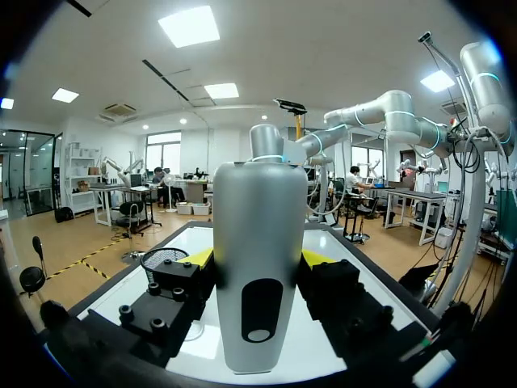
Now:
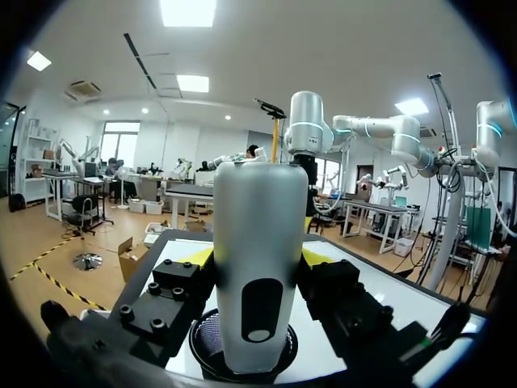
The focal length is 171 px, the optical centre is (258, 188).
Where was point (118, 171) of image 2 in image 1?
[164, 179]
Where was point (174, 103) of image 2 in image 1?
[210, 111]
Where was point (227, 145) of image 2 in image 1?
hidden
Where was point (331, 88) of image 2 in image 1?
[354, 74]
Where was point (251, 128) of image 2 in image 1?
[290, 124]
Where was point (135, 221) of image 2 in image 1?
[182, 222]
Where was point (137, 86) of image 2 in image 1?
[170, 100]
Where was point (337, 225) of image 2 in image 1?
[381, 215]
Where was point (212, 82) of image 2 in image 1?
[239, 87]
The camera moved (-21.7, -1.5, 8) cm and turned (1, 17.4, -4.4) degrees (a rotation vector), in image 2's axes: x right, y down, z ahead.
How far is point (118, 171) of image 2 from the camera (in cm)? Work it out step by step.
Same point in image 1: (164, 179)
Lens distortion: too large to triangulate
Depth ≈ 306.2 cm
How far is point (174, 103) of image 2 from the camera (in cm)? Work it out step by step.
Same point in image 1: (210, 111)
Lens distortion: too large to triangulate
Depth ≈ 330.7 cm
